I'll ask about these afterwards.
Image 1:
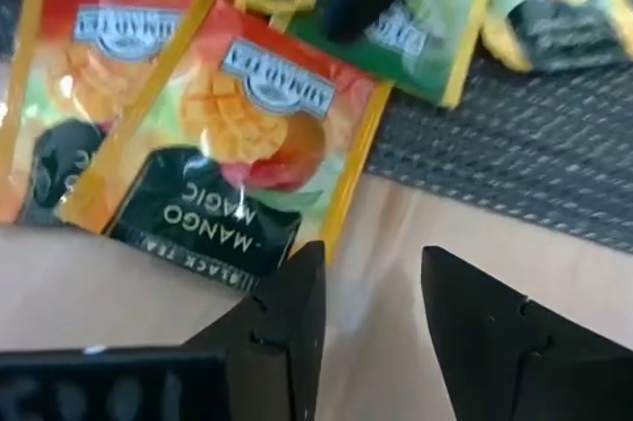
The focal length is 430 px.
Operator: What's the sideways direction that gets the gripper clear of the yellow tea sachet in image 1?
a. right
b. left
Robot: a
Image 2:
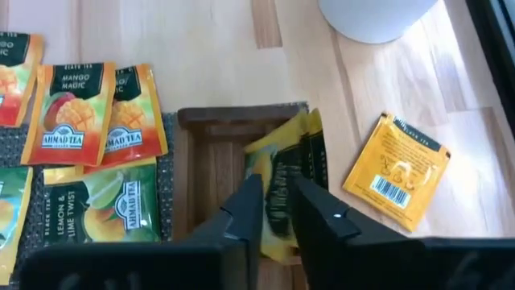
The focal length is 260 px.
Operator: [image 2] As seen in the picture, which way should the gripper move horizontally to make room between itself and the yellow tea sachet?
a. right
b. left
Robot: b
